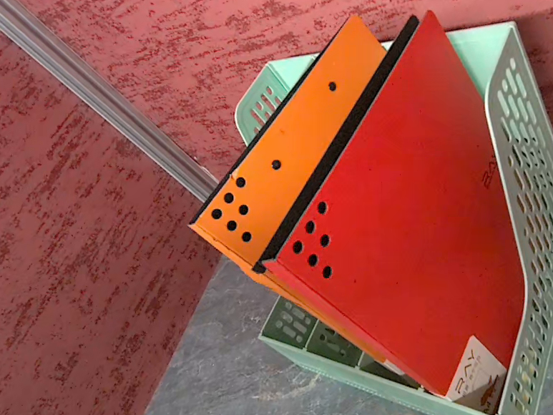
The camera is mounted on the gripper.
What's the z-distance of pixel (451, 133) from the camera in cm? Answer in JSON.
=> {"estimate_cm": 39.9}
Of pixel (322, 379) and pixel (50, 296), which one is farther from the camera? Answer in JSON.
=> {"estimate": "pixel (50, 296)"}
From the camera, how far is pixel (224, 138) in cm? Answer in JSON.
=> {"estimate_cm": 86.6}
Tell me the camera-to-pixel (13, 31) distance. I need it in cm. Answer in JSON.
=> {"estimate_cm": 79.8}
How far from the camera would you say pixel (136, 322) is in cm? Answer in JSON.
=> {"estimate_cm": 90.7}
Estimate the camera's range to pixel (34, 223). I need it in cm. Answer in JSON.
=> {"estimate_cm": 81.7}
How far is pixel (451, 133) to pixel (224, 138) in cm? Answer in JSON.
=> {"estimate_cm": 52.2}
